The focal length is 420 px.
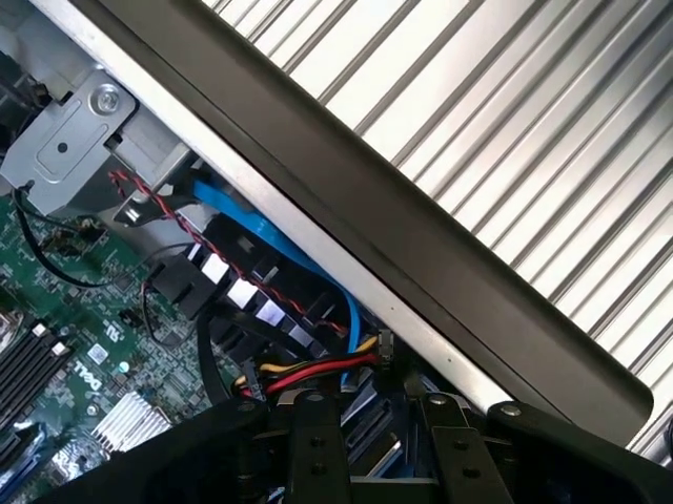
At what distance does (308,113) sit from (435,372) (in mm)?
111

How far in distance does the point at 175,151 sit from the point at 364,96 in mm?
211

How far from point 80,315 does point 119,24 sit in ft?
0.775

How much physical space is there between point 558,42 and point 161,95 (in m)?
0.315

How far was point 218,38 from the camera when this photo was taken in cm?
16.5

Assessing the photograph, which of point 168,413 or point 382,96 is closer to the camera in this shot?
point 168,413

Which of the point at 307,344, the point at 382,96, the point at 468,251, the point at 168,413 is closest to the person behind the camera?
the point at 468,251

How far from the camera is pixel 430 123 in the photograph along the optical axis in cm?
33.6

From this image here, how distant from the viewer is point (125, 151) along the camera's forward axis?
0.240m

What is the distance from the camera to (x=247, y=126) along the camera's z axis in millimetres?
161

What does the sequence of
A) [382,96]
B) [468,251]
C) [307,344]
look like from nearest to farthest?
[468,251] → [307,344] → [382,96]

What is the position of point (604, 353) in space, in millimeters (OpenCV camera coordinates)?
(103, 37, 157)

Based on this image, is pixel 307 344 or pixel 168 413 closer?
pixel 307 344

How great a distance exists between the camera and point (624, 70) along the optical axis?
12.75 inches

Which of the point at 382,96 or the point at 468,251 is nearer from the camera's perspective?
the point at 468,251

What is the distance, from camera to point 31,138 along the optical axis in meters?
0.240

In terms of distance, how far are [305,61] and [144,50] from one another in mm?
201

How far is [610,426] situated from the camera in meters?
0.149

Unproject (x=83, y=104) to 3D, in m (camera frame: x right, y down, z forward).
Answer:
(-0.148, -0.089, 0.240)

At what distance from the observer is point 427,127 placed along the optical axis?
336 mm

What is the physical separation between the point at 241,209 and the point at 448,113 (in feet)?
0.760

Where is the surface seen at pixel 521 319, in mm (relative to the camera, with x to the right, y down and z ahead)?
(68, 23, 152)

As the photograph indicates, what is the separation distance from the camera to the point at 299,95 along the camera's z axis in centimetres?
16.4
